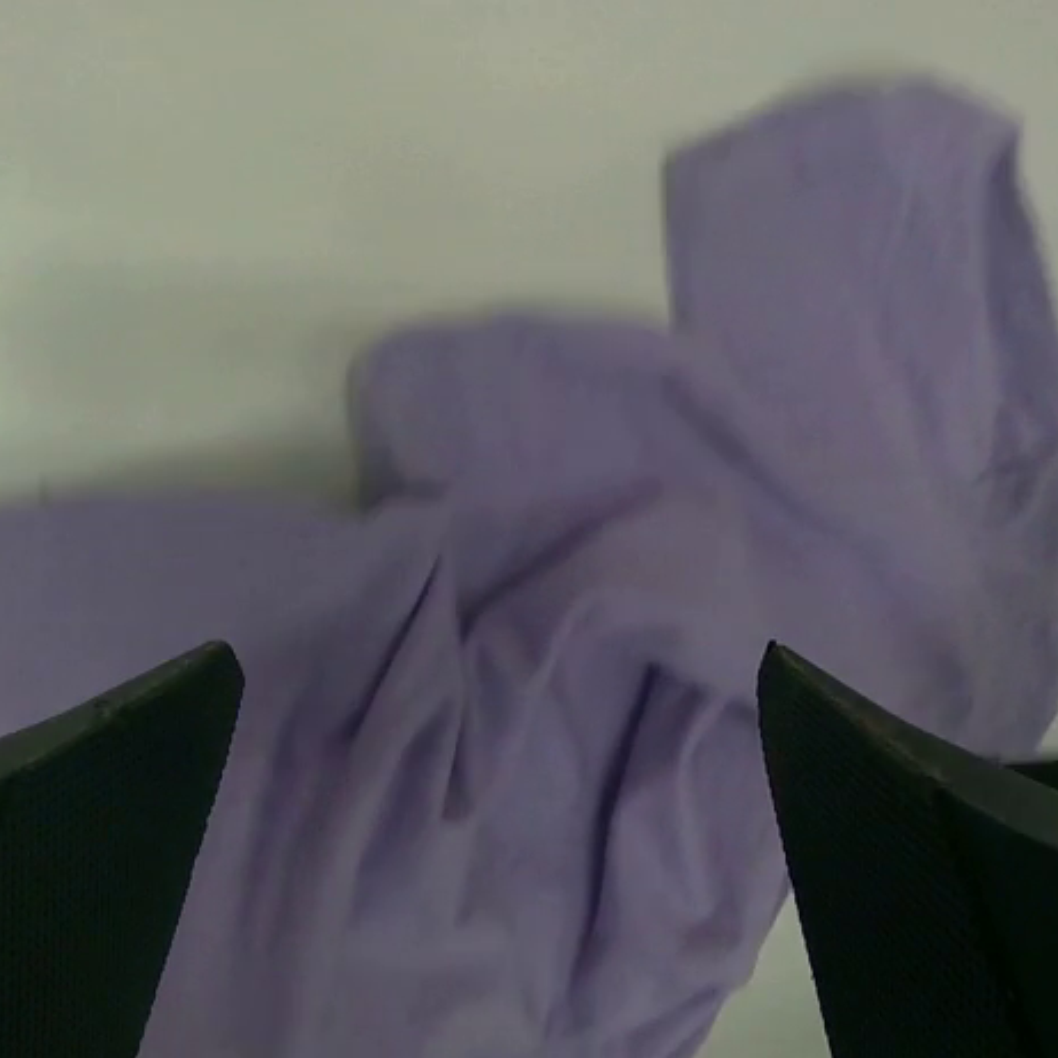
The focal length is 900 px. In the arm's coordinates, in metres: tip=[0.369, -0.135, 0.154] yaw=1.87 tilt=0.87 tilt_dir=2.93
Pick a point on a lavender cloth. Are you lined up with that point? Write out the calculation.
Lavender cloth: at (491, 875)
Where the gripper would land if lowered vertically: (280, 550)
Gap right in the image ≈ 0.074 m
Gap up in the image ≈ -0.125 m
Image right, in the arm's axes = (cos(yaw), sin(yaw)) = (cos(1.87), sin(1.87)) = (-0.295, 0.956)
Image up, in the arm's axes = (-sin(yaw), cos(yaw)) = (-0.956, -0.295)
Move = gap right × image right + gap up × image up = 0.074 × (-0.295, 0.956) + (-0.125) × (-0.956, -0.295) = (0.098, 0.108) m
Target = tip + move = (0.369, -0.135) + (0.098, 0.108) = (0.467, -0.027) m
Distance to move = √(0.098² + 0.108²) = 0.146 m
Lined up (within 0.02 m)? 0.146 ≥ 0.02, so no
